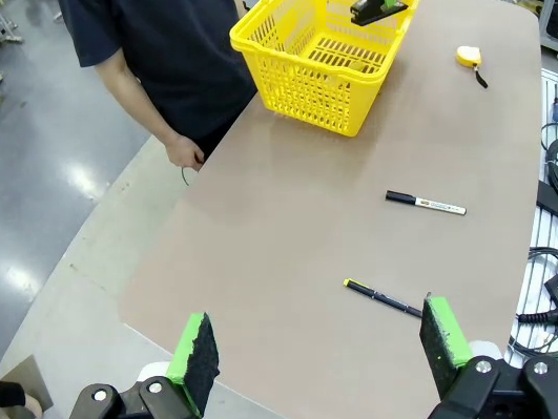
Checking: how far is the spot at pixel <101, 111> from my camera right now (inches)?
About 88.8 inches.
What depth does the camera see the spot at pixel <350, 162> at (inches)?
It's about 26.0 inches away.
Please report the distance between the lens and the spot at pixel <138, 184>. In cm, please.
About 185.8 centimetres from the camera.
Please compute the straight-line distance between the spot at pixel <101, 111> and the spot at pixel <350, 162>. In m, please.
Estimated: 2.126 metres.
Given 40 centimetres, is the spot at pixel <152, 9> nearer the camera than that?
No
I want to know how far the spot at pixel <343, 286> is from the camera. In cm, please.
Somewhere near 55.4 centimetres.
